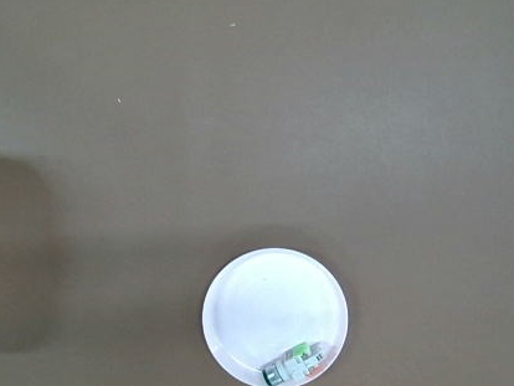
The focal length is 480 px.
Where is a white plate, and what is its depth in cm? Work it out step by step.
Position in the image: (273, 299)
Opposite edges: (202, 318), (347, 318)
Apparent span = 347 − 202 = 145 px
True span ≈ 18.4 cm
Distance = focal length × true span ÷ apparent span = 480 × 18.4 ÷ 145 = 60.9 cm
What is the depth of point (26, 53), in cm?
59.1
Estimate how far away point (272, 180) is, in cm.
60.6
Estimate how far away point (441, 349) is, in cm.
62.8
